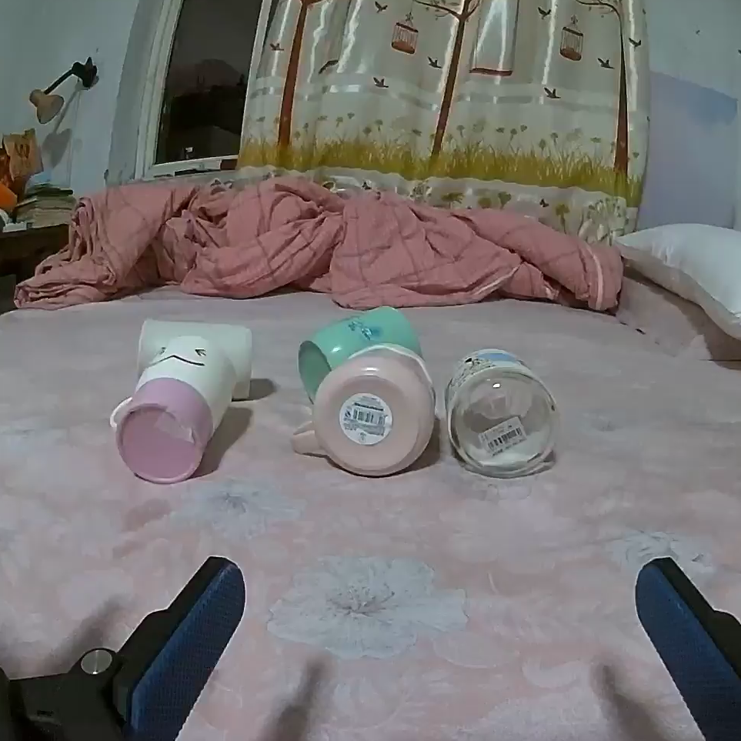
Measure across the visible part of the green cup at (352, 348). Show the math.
Physical size ≈ 11.2 cm
Endpoints: (299, 371), (409, 324)
Apparent size = √((409 − 299)² + (371 − 324)²) = 120 px
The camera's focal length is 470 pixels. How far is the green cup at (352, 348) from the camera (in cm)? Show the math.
Depth = focal length × physical size / apparent size = 470 × 11.2 / 120 = 43.9 cm
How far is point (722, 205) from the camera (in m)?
1.19
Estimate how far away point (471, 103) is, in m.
1.10
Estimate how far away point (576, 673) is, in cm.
16.1
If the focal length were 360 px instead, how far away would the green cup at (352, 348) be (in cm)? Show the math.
Depth = focal length × physical size / apparent size = 360 × 11.2 / 120 = 33.6 cm
